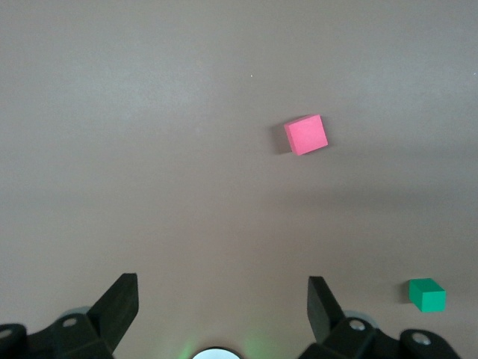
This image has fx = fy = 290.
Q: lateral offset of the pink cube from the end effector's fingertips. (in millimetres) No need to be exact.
Right by 130 mm.
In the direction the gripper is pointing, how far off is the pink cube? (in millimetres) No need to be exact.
About 384 mm.
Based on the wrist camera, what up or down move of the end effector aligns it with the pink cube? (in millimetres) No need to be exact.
Up by 117 mm.
